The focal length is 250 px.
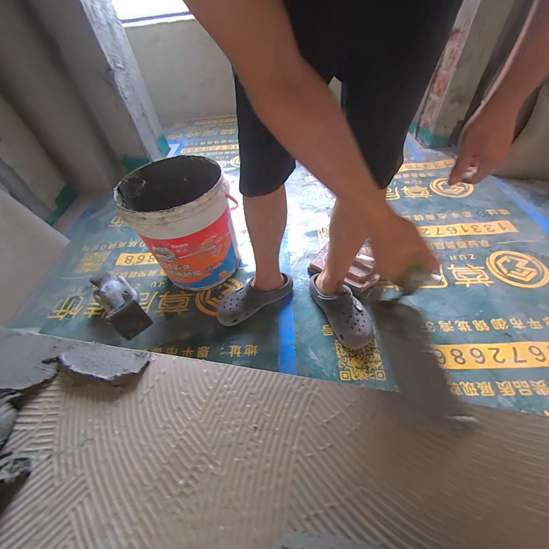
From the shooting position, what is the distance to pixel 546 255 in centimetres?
86.9

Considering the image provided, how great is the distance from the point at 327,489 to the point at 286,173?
0.55 meters

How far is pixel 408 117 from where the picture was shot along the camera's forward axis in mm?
425

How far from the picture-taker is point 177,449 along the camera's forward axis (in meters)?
0.29

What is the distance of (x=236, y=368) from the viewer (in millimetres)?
346

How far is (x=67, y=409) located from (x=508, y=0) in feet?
5.92

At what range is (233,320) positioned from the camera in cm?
77.0

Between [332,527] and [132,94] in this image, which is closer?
[332,527]

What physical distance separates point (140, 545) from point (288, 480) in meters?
0.15

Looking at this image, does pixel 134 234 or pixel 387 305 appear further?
pixel 134 234

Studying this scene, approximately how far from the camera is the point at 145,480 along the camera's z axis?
0.898 ft

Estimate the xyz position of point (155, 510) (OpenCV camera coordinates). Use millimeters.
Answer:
(-120, 239, 258)

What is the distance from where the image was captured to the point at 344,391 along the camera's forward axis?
0.32 metres

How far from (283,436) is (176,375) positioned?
161 millimetres

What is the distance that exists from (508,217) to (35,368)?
4.735 ft

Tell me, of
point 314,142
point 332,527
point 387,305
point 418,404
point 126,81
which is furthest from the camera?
point 126,81

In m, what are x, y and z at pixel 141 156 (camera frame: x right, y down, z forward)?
(-0.817, -0.724, 1.562)

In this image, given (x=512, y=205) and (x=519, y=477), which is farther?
(x=512, y=205)

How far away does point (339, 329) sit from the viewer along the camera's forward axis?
0.70 m

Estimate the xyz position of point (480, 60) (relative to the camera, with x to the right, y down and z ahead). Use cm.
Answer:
(90.1, -93.5, 111.5)

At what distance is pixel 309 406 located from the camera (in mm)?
309

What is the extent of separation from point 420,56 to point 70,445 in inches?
27.16

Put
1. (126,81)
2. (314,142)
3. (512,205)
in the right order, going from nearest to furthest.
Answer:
(314,142) → (512,205) → (126,81)
